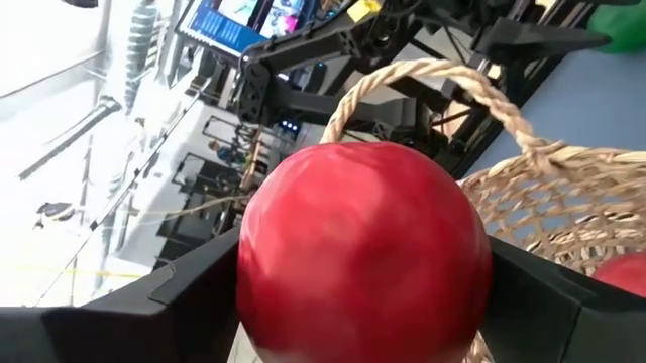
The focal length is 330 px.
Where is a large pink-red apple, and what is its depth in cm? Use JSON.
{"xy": [364, 260], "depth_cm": 6.7}
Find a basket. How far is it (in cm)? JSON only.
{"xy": [557, 198], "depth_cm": 27.0}
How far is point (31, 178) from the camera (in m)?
3.28
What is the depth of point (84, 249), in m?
4.14
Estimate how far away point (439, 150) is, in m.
0.56
